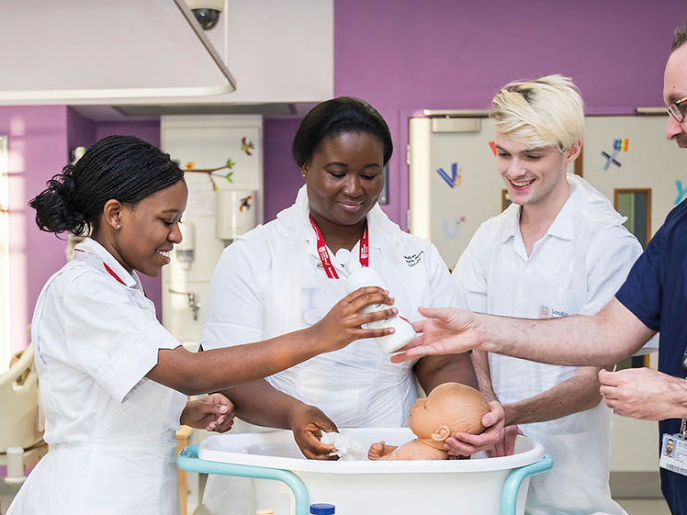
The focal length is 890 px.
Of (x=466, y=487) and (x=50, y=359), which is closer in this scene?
(x=466, y=487)

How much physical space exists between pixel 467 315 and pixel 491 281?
345mm

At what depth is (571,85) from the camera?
195cm

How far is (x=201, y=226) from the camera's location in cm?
507

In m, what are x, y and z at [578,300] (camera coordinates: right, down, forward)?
(0.50, 0.09, 1.91)

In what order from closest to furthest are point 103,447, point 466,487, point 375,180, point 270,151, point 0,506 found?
point 466,487
point 103,447
point 375,180
point 0,506
point 270,151

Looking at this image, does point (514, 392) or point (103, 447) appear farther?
point (514, 392)

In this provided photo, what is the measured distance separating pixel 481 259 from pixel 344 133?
50 cm

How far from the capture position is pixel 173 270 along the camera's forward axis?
5045mm

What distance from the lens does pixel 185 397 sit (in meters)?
1.64

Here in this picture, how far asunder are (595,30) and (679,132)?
11.1ft

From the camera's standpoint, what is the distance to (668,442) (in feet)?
4.94

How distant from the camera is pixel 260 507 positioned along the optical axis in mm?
1431

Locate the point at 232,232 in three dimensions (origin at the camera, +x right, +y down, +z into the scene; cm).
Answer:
(-62, -14, 495)

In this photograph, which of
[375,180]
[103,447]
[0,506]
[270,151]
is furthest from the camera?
[270,151]

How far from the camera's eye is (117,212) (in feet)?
5.25

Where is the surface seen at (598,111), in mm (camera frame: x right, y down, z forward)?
(1312, -753, 4596)

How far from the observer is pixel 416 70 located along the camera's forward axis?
4668 millimetres

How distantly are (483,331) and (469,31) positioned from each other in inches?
129

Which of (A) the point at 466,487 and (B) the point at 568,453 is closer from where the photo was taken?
(A) the point at 466,487

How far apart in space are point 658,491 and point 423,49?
2.62 m

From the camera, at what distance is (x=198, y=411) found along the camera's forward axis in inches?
67.8

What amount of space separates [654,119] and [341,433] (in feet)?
11.7
